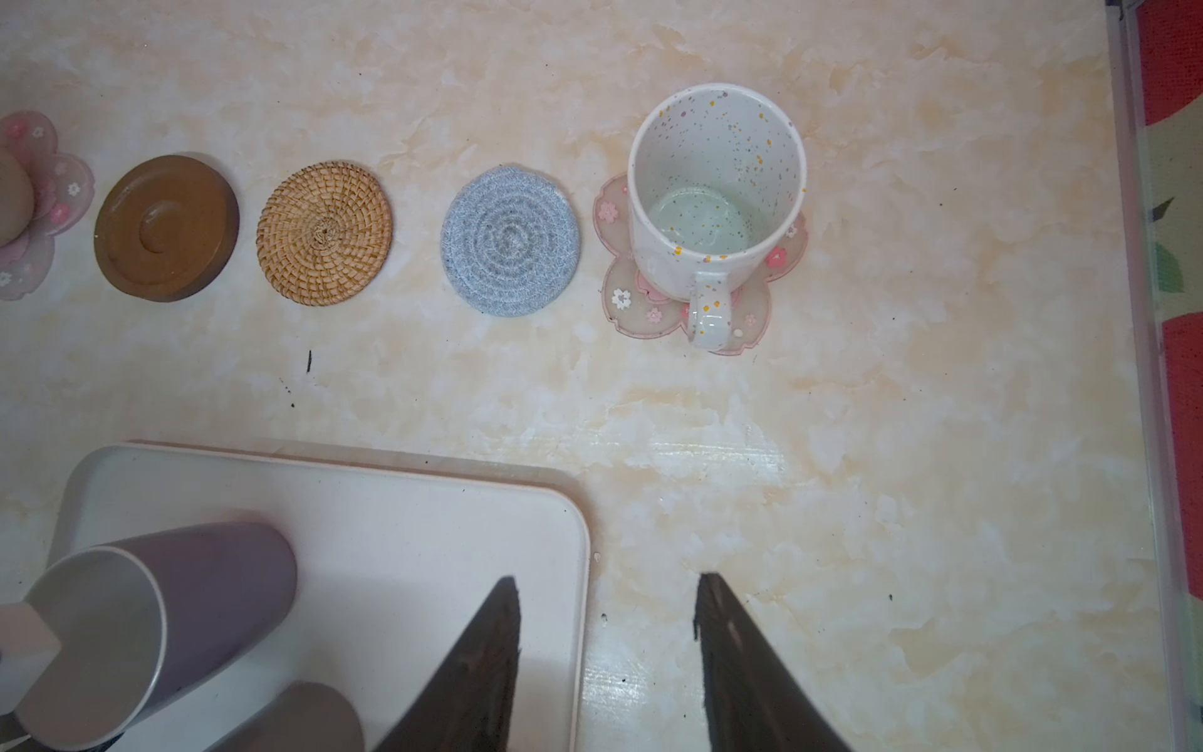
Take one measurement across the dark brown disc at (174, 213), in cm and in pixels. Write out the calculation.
Actual span: about 10.9 cm
Edges: (133, 295), (200, 162)
Span in the image = sqrt((200 - 133)^2 + (295 - 162)^2) = 149 px
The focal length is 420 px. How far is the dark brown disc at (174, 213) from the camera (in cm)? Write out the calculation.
Depth = focal length * actual span / span in the image = 420 * 10.9 / 149 = 30.7 cm
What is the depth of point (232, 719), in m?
0.281
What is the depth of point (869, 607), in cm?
26.7
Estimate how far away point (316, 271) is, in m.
0.321
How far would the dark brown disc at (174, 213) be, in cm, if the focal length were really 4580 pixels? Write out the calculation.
Depth = focal length * actual span / span in the image = 4580 * 10.9 / 149 = 335.0 cm
